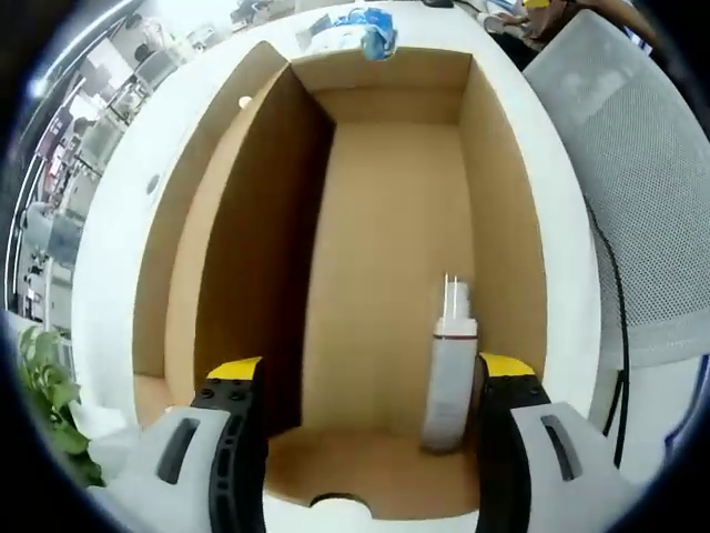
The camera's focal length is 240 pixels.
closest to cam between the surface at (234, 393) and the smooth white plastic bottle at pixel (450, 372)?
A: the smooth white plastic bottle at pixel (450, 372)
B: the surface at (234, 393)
B
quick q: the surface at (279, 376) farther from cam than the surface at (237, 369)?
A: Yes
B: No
A
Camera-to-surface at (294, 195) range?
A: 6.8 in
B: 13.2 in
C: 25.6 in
A
